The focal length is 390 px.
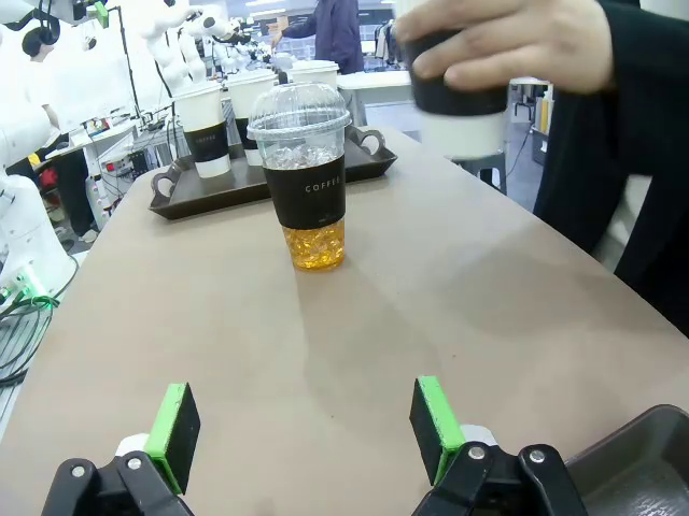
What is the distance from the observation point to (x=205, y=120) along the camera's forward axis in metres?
0.605

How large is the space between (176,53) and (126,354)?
226.5cm

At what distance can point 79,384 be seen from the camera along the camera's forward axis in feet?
0.897

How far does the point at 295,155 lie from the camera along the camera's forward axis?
1.016 ft

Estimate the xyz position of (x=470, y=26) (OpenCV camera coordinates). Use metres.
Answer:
(0.070, -0.135, 0.180)

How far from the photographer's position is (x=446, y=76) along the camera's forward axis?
19.9 cm

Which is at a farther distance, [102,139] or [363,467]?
[102,139]

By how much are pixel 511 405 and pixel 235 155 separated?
2.301ft

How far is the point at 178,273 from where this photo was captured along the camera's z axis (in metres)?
0.412

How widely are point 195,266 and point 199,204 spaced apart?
0.150 meters

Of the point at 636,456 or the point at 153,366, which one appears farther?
the point at 153,366

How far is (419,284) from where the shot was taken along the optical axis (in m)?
0.349

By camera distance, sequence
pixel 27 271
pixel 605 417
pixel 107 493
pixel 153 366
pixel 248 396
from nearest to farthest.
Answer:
pixel 107 493 → pixel 605 417 → pixel 248 396 → pixel 153 366 → pixel 27 271

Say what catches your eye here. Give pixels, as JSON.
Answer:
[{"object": "dark sleeve", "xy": [462, 96]}]

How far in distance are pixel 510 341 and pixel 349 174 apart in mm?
372

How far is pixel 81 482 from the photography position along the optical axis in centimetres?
6.8

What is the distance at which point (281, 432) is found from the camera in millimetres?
231

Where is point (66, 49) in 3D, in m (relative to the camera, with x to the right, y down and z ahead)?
(-1.772, -1.385, 1.731)
